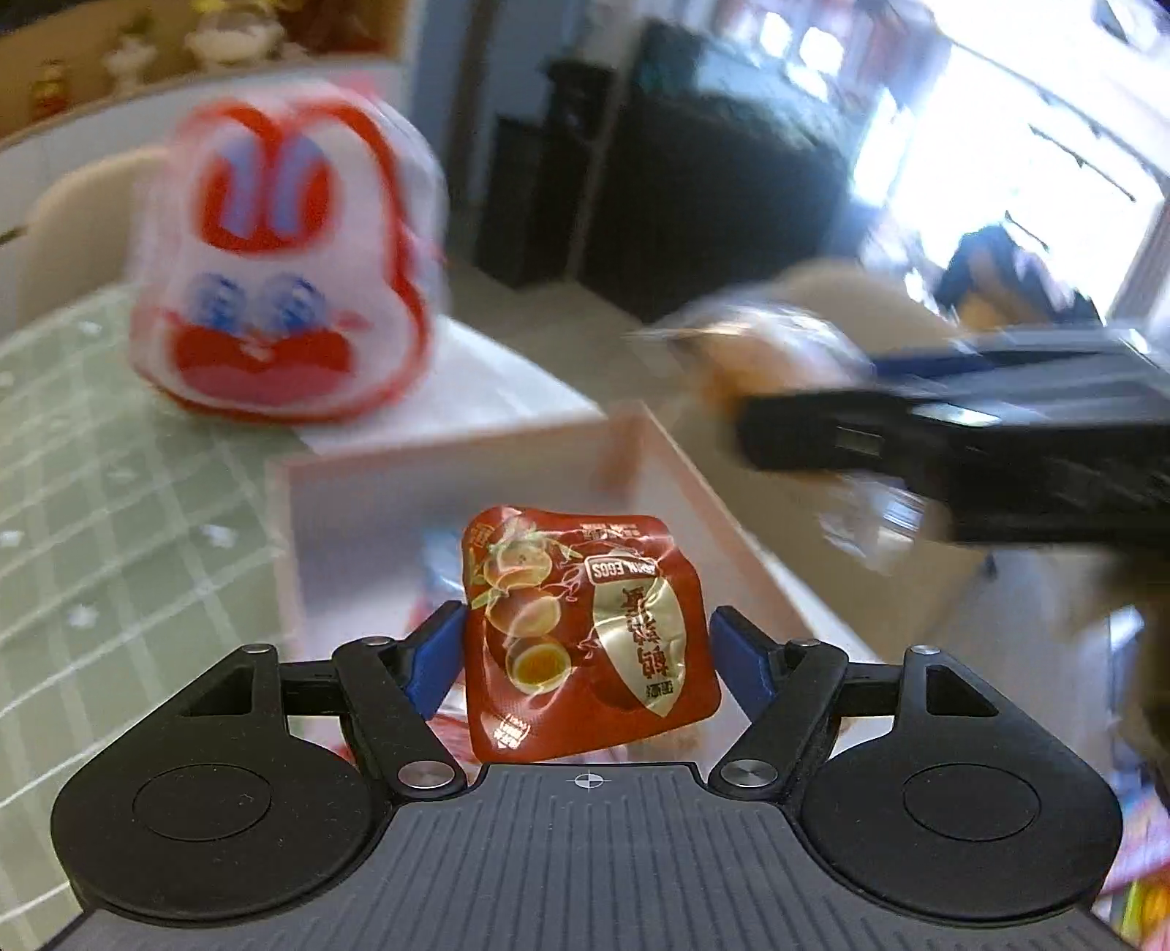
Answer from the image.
Tell me whether the pale pink open box seen at x=454, y=469 has to head closer to the camera or farther from the camera to reach the red egg snack pouch.
closer

I need to know whether the red egg snack pouch is too wide for fingers that open to 90 millimeters. Is it?
no

In the image, should the red egg snack pouch move up or down to reach the pale pink open box seen at x=454, y=469?
up

